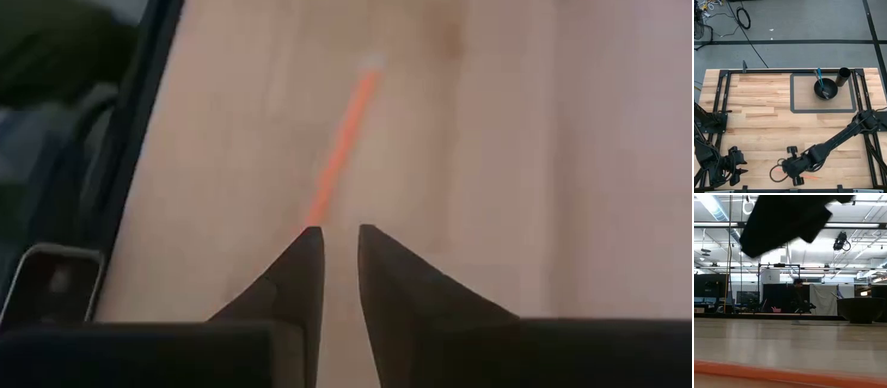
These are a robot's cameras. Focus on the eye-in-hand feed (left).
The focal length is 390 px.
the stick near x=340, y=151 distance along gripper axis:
8 cm
